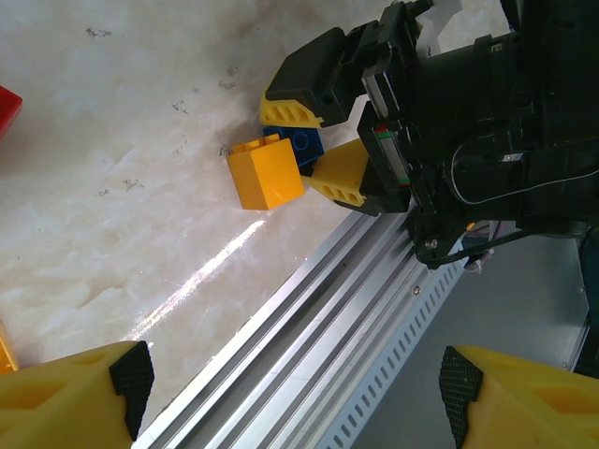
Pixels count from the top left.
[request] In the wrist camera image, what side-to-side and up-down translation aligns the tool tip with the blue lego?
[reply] 0.7 centimetres to the right, 1.2 centimetres up.
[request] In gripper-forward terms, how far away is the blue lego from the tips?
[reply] 18.3 centimetres.
